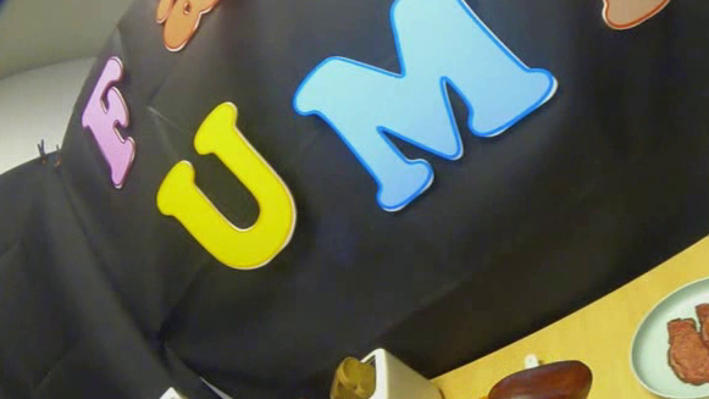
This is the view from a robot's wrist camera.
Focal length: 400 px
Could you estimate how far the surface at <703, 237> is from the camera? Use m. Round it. 0.44 m
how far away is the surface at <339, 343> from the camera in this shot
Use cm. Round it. 78 cm
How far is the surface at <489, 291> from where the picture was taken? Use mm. 614 mm
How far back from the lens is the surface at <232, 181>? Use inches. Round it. 30 in
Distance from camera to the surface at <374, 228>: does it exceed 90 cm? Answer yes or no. No
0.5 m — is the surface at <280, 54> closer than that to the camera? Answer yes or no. No
